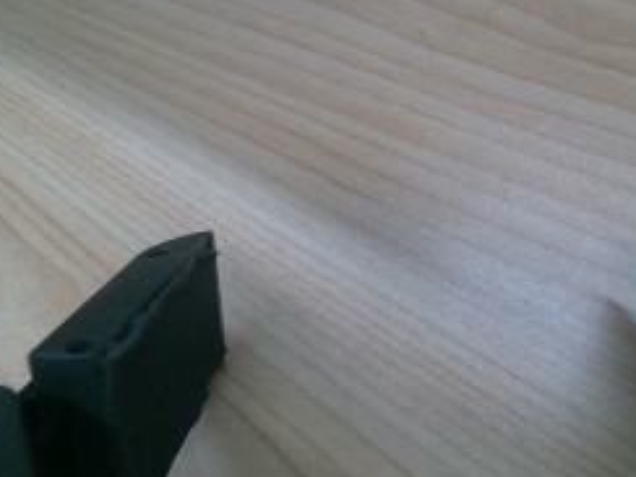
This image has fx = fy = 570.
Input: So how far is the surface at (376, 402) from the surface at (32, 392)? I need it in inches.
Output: ~2.2 inches
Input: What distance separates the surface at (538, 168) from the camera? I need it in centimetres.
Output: That's 11.7 centimetres.
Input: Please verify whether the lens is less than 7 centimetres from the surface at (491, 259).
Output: No.
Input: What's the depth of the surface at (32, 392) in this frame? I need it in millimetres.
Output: It's 63 millimetres away.
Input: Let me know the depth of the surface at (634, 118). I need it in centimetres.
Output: Roughly 12.0 centimetres from the viewpoint.
